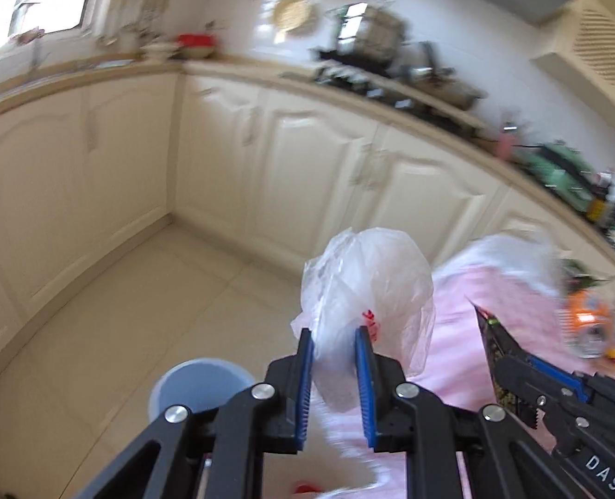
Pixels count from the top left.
Operator: Pixel <165, 365> or pixel <247, 353>: which one is nearer the camera?
Robot: Pixel <165, 365>
Operator: Pixel <131, 235> is it farther from camera than the pale blue bin?
Robot: Yes
Operator: Is pixel <257, 434> or pixel <475, 298> the nearer one?
Robot: Pixel <257, 434>
